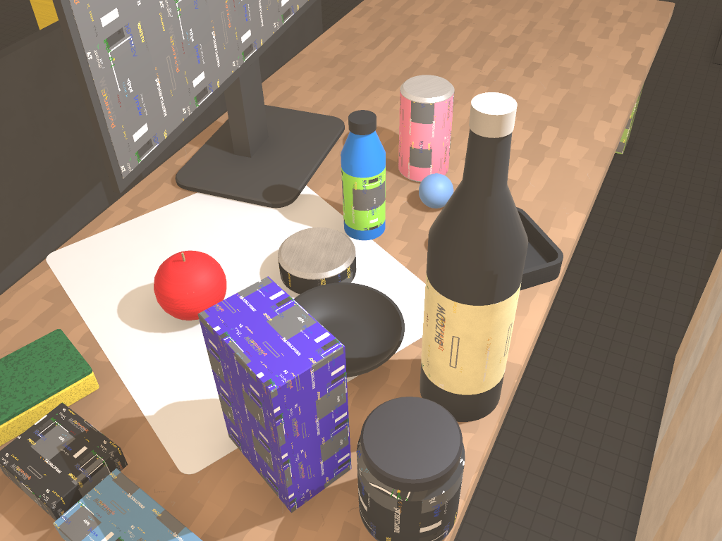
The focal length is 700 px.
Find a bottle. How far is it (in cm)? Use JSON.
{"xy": [363, 178], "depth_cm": 76.9}
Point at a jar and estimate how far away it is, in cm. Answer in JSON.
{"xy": [410, 470], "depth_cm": 48.7}
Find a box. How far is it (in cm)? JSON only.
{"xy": [60, 460], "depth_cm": 58.4}
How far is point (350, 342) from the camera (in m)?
0.705
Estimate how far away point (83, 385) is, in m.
0.657
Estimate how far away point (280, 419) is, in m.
0.491
